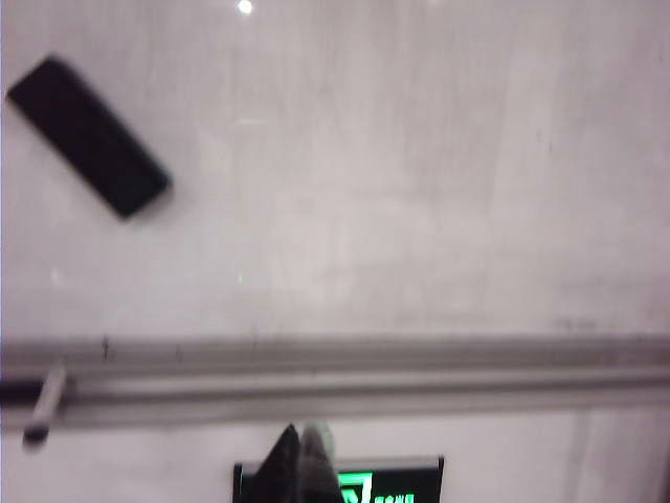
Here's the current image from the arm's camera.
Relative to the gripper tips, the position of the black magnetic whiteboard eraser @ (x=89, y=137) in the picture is higher.
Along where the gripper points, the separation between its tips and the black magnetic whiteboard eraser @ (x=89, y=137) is 29.8 cm.
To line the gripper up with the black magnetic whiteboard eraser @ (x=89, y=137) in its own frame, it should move 19.3 cm to the left and 3.9 cm down.
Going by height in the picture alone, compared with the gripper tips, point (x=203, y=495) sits lower.
